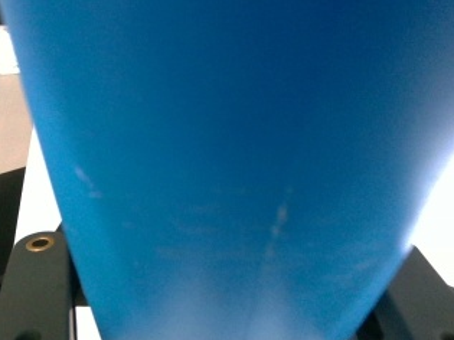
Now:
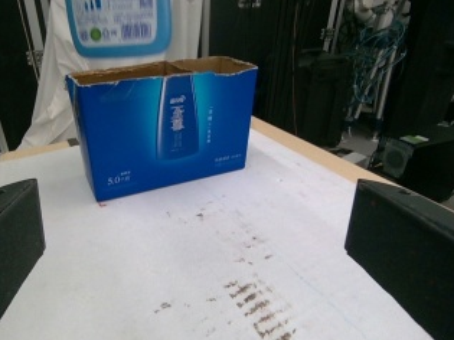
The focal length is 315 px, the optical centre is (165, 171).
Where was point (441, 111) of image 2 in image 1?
out of view
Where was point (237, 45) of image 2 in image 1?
out of view
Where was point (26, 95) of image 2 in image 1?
out of view
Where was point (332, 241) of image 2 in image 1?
out of view
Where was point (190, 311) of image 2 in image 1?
hidden
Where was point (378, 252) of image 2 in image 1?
on the gripper
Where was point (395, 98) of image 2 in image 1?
out of view
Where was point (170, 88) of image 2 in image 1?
out of view
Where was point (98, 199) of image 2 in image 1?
hidden
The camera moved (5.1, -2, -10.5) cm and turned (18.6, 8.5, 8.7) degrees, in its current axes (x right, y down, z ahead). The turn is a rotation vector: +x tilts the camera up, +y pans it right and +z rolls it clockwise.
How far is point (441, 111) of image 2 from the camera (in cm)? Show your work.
Match in image 1: out of view, so can't triangulate
Depth by eye ≈ 201.7 cm
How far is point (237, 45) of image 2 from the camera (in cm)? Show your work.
Match in image 1: out of view, so can't triangulate
Depth by eye ≈ 176.3 cm
